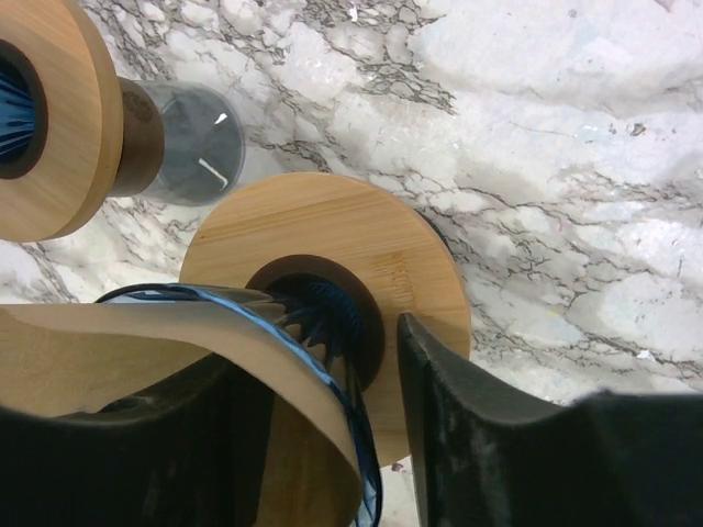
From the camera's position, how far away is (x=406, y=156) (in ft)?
0.93

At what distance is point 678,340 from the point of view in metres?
0.25

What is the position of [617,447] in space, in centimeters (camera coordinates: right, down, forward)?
(1.9, 1.3, 3.1)

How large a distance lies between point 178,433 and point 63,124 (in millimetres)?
176

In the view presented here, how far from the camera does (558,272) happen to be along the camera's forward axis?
0.27 metres

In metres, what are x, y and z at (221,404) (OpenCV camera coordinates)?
(-0.027, 0.027, 0.085)

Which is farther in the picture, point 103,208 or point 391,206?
point 103,208

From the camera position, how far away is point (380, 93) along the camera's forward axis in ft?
0.92

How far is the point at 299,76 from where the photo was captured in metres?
0.29

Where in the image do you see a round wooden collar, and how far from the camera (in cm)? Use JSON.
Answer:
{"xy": [330, 236], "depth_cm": 15.5}

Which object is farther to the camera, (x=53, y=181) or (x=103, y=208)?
(x=103, y=208)

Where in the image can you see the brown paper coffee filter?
[165,339]

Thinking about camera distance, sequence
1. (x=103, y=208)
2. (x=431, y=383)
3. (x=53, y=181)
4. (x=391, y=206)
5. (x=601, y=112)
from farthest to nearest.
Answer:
(x=103, y=208), (x=601, y=112), (x=53, y=181), (x=391, y=206), (x=431, y=383)

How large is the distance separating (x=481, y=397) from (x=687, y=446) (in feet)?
0.15

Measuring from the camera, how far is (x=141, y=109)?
23.3 centimetres

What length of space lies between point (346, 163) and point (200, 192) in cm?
11.3

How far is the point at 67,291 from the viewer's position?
398mm

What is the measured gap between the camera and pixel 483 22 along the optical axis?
0.835ft

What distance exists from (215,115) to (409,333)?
0.850ft
